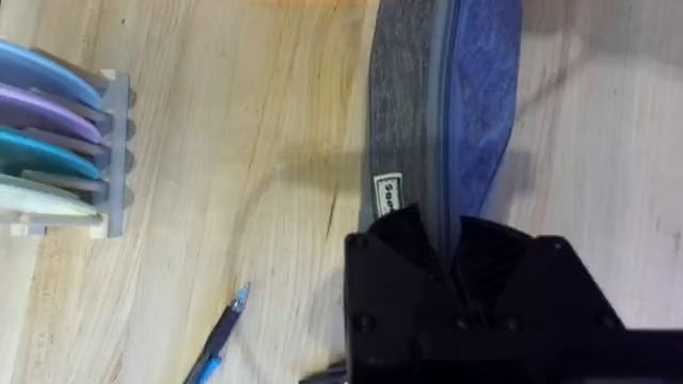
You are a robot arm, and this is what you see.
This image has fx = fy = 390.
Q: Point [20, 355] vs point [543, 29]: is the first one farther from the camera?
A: yes
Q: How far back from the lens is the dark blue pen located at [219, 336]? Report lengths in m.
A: 0.269 m
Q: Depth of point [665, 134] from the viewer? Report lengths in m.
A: 0.239 m
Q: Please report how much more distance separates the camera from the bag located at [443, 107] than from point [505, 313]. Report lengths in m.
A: 0.050 m
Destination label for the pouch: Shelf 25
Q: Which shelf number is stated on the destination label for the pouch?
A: Shelf 25
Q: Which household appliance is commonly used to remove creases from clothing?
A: An iron
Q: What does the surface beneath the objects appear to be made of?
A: Light-coloured wood
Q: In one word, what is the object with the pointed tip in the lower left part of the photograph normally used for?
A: Writing
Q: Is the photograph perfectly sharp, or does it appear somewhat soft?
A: The photograph appears somewhat soft and lacks fine detail.
